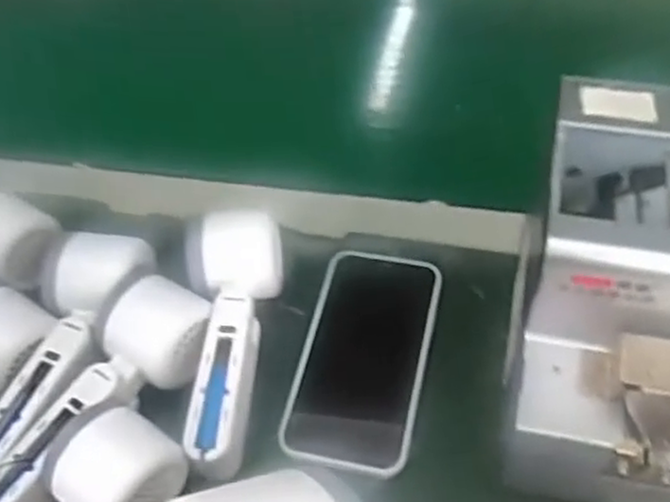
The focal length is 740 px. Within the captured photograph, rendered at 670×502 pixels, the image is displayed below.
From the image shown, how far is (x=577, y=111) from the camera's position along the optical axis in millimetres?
370

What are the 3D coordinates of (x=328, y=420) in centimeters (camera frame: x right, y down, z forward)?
(-0.4, 9.8, 42.6)

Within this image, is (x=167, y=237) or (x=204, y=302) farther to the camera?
(x=167, y=237)

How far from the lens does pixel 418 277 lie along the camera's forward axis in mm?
475

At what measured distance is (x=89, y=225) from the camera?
49.9 centimetres

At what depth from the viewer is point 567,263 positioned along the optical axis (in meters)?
0.326

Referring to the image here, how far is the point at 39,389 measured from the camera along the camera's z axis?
41.4cm

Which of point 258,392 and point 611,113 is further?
point 258,392

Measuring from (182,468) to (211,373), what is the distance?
0.054 metres

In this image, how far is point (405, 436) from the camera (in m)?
0.415

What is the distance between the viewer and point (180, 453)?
1.280 ft

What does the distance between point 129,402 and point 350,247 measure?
0.561 ft

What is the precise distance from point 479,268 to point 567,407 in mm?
154

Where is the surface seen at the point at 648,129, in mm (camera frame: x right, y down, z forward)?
(155, -60, 362)

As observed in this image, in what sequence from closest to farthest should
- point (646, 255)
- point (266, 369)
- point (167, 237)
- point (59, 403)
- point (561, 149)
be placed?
point (646, 255) → point (561, 149) → point (59, 403) → point (266, 369) → point (167, 237)

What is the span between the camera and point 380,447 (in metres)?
0.411

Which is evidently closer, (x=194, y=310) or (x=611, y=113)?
(x=611, y=113)

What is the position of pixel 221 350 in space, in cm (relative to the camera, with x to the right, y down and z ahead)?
(-6.4, 5.7, 42.1)

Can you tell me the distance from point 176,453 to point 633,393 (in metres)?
0.230

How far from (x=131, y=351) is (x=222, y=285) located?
6.7 cm

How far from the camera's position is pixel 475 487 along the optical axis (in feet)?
1.347

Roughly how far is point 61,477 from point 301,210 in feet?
0.752

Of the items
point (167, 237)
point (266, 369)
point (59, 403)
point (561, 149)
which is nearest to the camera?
point (561, 149)
